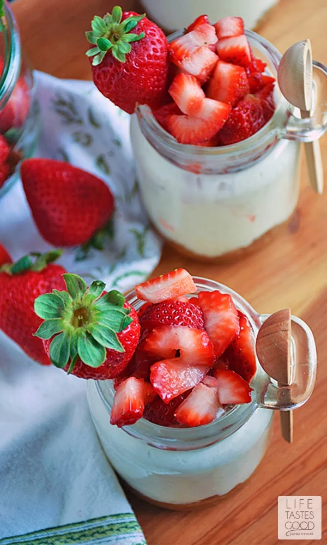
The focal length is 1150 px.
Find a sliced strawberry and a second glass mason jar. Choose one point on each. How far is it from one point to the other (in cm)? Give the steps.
Sliced strawberry: pixel (180, 342), depth ~ 47.6 cm
Second glass mason jar: pixel (203, 446), depth ~ 48.8 cm
Offset in the image plane ~ 4.6 cm
Depth offset = 48.8 - 47.6 = 1.2 cm
Total distance = sqrt(offset in the image plane**2 + depth offset**2) = sqrt(4.6**2 + 1.2**2) = 4.8 cm
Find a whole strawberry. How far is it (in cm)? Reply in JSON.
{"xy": [128, 59], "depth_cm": 52.6}
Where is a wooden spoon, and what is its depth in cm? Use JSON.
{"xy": [302, 100], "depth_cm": 52.6}
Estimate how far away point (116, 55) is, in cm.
52.1
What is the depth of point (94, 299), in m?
0.459
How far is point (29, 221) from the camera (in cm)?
65.1
